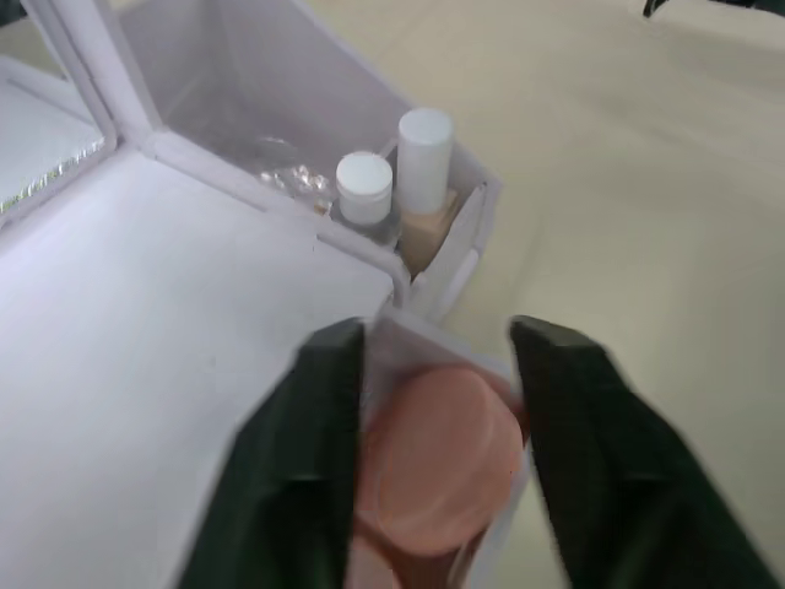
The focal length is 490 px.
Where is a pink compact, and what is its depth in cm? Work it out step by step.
Position in the image: (443, 447)
Endpoints: (386, 536), (491, 389)
Apparent size = √((491 − 386)² + (536 − 389)²) = 181 px
Physical size ≈ 5.2 cm
Distance from the camera = focal length × physical size / apparent size = 490 × 5.2 / 181 = 14.1 cm
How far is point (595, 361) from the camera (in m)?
0.07
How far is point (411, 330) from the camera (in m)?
0.16
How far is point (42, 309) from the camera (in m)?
0.16
